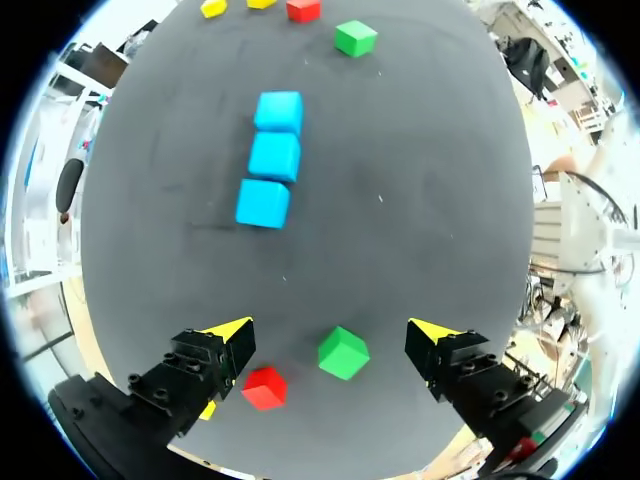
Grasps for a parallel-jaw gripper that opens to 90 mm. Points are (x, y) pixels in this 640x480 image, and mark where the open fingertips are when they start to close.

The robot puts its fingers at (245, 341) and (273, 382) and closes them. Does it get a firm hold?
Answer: No

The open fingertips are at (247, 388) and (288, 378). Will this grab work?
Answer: Yes

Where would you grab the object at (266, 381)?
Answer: [[229, 368], [306, 396]]

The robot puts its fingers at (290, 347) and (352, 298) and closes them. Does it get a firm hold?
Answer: No

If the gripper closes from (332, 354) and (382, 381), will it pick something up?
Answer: No

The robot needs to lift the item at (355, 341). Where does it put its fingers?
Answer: [[304, 339], [376, 355]]

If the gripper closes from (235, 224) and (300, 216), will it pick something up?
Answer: Yes

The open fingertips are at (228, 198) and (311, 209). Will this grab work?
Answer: Yes

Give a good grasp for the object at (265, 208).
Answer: [[236, 201], [300, 211]]

